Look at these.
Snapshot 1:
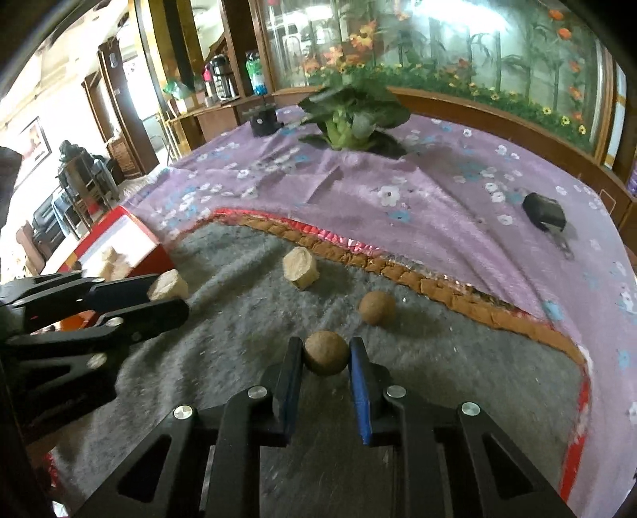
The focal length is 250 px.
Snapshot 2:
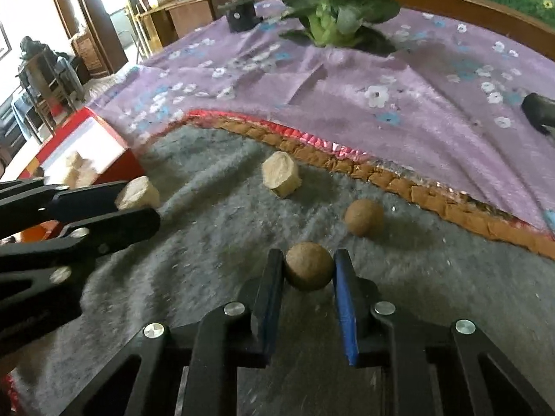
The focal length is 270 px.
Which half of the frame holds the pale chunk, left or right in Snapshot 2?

left

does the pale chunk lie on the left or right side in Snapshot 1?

left

